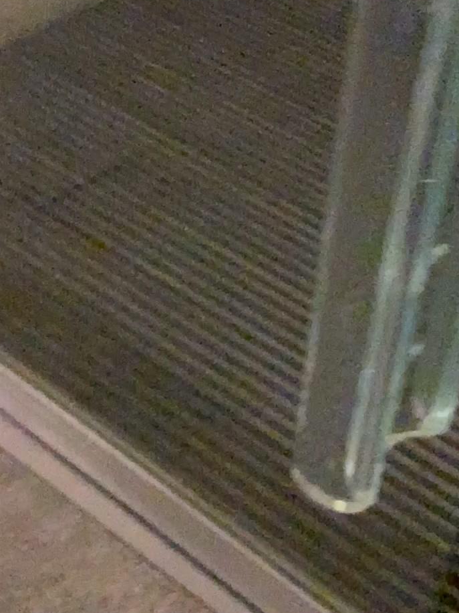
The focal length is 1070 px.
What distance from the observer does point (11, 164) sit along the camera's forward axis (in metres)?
2.13

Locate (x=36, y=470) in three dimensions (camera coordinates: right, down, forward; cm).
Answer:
(-28, 24, 157)

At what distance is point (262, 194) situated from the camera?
210 cm

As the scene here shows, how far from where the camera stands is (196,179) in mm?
2126

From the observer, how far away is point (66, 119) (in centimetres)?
226

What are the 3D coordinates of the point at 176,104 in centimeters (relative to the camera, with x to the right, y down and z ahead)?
(-11, -43, 233)

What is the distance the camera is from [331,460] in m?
1.62

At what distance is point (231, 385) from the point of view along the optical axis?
1725 millimetres

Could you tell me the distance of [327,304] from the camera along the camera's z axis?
6.19ft

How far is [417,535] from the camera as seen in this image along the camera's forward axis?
5.00 feet

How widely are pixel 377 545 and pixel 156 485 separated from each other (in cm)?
33

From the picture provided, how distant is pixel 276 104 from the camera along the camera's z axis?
235 centimetres

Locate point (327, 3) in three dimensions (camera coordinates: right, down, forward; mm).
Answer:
(244, -753, 2699)
